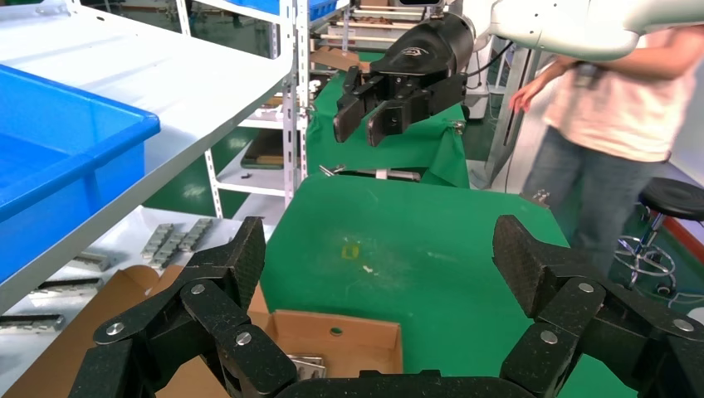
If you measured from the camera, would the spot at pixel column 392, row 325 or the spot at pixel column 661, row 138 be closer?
The spot at pixel column 392, row 325.
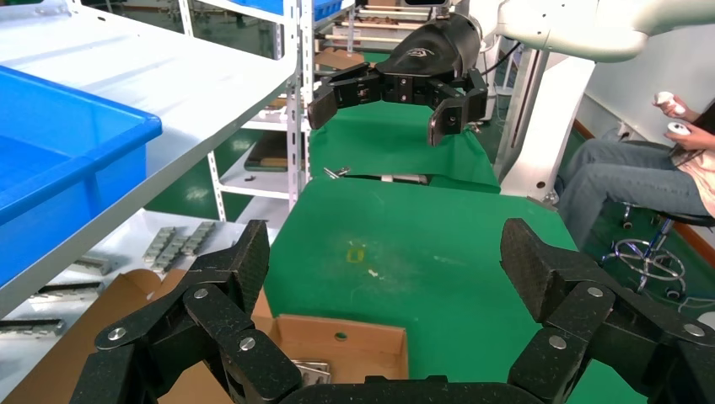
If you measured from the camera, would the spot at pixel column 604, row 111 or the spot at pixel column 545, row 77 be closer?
The spot at pixel column 545, row 77.
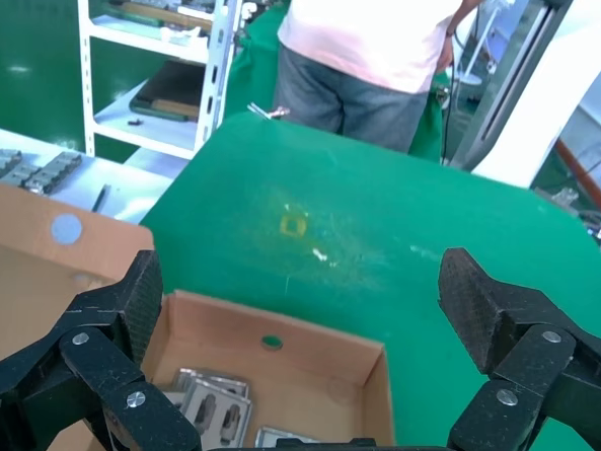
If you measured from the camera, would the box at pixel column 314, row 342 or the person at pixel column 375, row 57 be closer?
The box.
